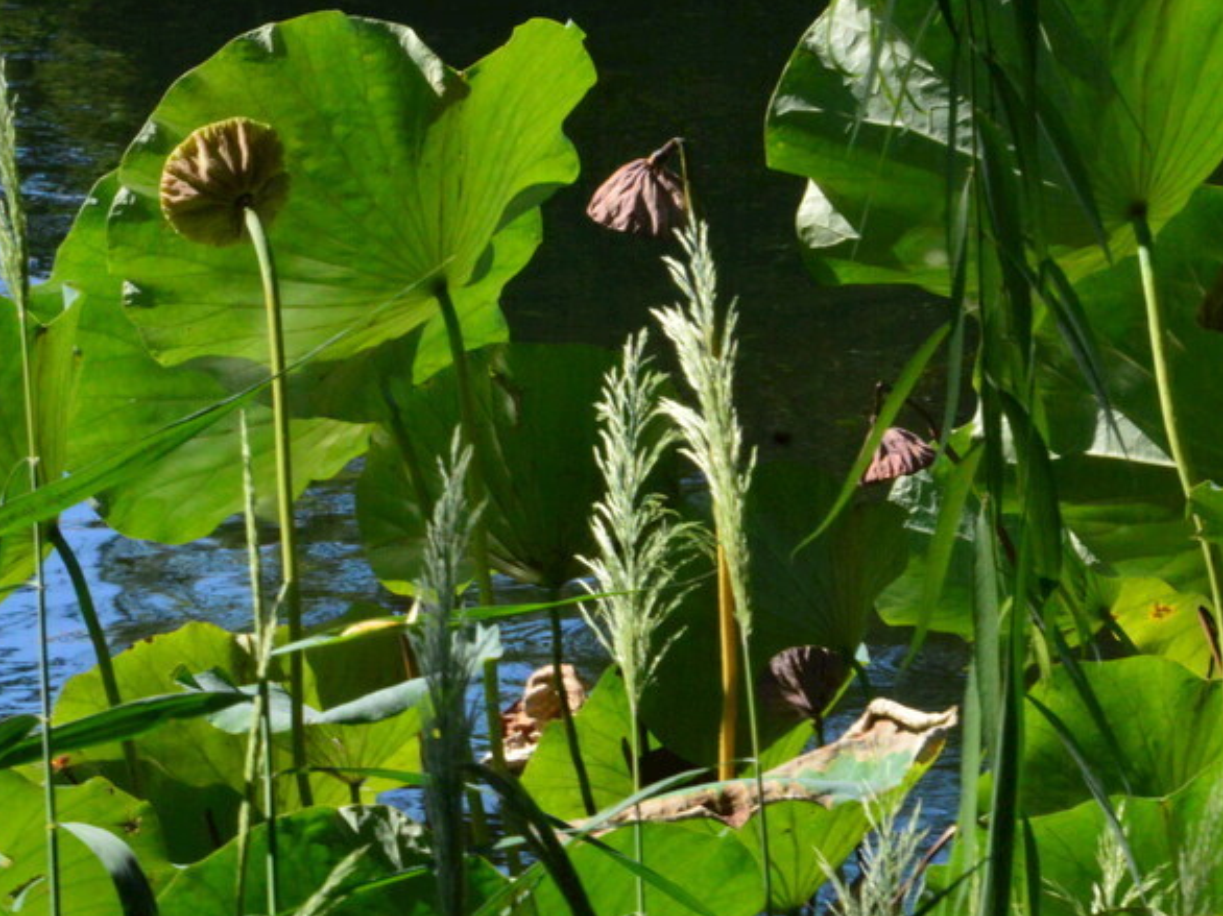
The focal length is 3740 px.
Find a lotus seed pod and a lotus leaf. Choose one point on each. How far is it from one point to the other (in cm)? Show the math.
Lotus seed pod: pixel (224, 182), depth ≈ 240.4 cm
Lotus leaf: pixel (357, 188), depth ≈ 255.2 cm
Gap in the image plane ≈ 9.1 cm
Depth gap = 255.2 - 240.4 = 14.8 cm
Total distance = √(gap in the image plane² + depth gap²) = √(9.1² + 14.8²) = 17.4 cm
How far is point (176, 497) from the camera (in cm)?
268.5
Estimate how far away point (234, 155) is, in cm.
239.3
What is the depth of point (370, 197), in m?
2.552
